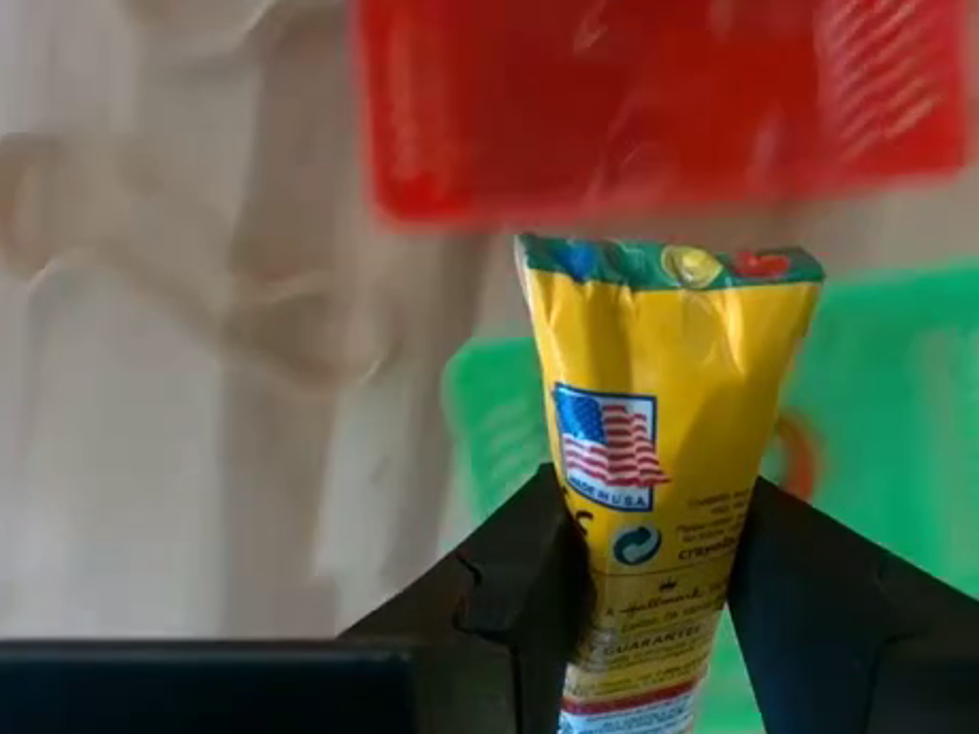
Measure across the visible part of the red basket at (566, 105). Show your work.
Real span ≈ 15.1 cm
Edge pixels: (367, 109), (969, 109)
Span in the image = 969 - 367 = 602 px
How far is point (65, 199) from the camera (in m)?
0.237
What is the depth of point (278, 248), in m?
0.235
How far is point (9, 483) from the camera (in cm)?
24.3
